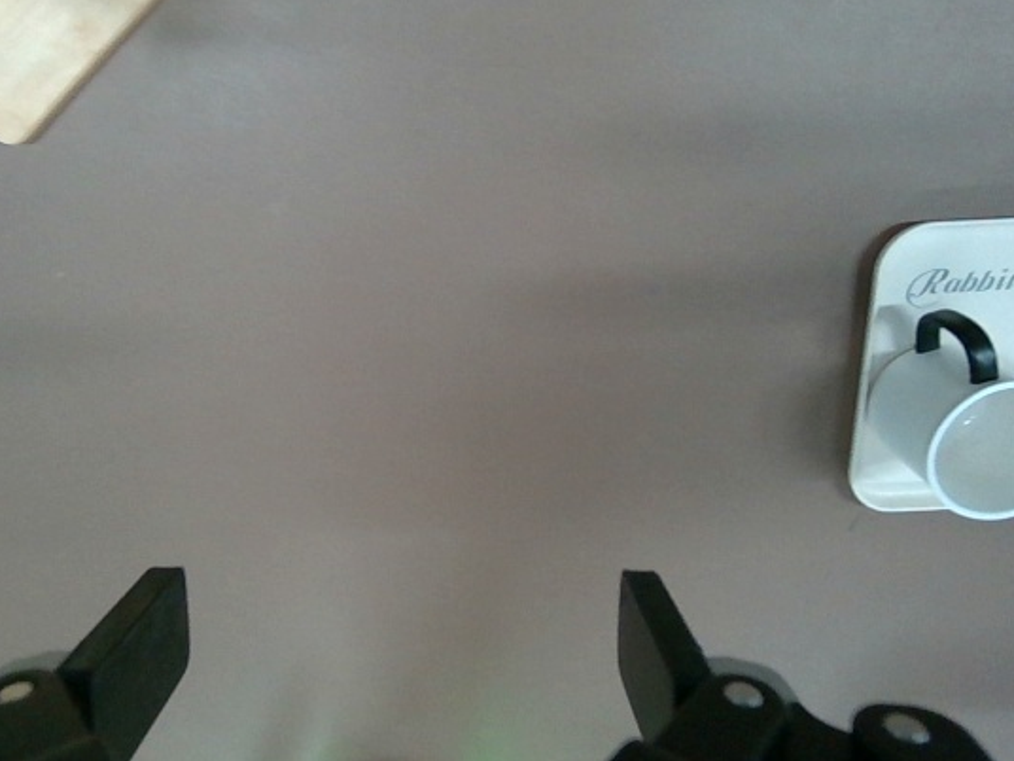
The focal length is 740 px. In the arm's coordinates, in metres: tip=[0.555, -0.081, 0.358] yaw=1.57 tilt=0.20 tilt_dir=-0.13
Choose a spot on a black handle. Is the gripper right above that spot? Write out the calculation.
Black handle: pixel (979, 349)
Going straight down, the gripper lands at: (446, 276)
Gap right in the image ≈ 0.328 m
Gap up in the image ≈ -0.035 m
Image right, in the arm's axes = (cos(yaw), sin(yaw)) = (cos(1.57), sin(1.57)) = (0.001, 1.000)
Image up, in the arm's axes = (-sin(yaw), cos(yaw)) = (-1.000, 0.001)
Move = gap right * image right + gap up * image up = 0.328 * (0.001, 1.000) + (-0.035) * (-1.000, 0.001) = (0.035, 0.328) m
Target = tip + move = (0.555, -0.081) + (0.035, 0.328) = (0.590, 0.247) m
Length of the move = sqrt(0.035^2 + 0.328^2) = 0.330 m
Lined up (within 0.02 m)? 0.330 >= 0.02, so no
